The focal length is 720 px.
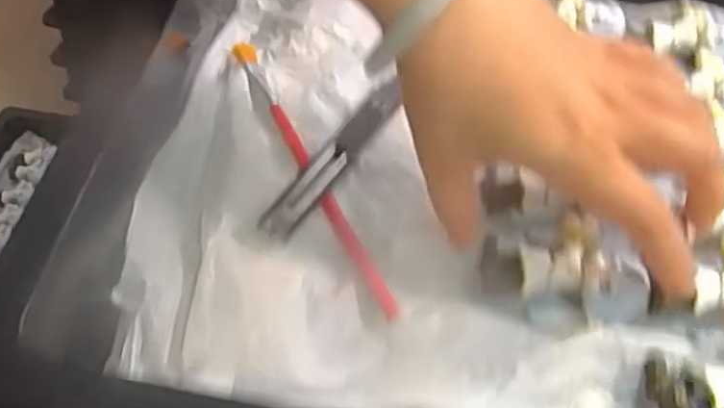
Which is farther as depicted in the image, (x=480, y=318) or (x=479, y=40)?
(x=480, y=318)

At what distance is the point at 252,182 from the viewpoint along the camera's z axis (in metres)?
0.300

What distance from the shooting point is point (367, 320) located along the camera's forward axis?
282mm

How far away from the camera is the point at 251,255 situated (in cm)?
28.2

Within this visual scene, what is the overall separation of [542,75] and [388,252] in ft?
0.340

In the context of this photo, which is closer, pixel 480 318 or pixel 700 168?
pixel 700 168

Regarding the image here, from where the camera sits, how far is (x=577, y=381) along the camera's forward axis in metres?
0.278

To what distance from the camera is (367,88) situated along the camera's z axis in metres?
0.351

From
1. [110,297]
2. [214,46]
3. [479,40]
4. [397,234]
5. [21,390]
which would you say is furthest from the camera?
[214,46]

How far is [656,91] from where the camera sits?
0.256m

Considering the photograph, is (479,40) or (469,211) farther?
(469,211)

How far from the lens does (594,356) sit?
10.92 inches

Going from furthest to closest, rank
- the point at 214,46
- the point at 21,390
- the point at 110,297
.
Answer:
1. the point at 214,46
2. the point at 110,297
3. the point at 21,390

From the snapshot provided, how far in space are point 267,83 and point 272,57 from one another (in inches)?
0.80

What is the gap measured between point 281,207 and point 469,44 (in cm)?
10.2

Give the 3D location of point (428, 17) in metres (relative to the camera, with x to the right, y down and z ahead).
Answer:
(0.022, -0.061, 0.233)

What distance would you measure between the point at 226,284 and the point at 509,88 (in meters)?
0.128

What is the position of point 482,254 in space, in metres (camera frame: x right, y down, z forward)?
(0.049, 0.020, 0.299)

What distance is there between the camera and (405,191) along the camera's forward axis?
0.320 m

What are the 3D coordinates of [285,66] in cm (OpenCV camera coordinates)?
(-4.0, -7.0, 36.4)

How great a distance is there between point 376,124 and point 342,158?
30 mm

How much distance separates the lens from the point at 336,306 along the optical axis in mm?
283

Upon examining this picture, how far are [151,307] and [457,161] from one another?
127 mm
